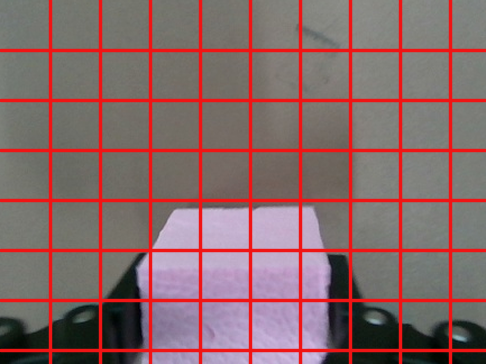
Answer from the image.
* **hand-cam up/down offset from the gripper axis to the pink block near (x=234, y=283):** Up 2.1 cm.
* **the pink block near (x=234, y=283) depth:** 12.4 cm.
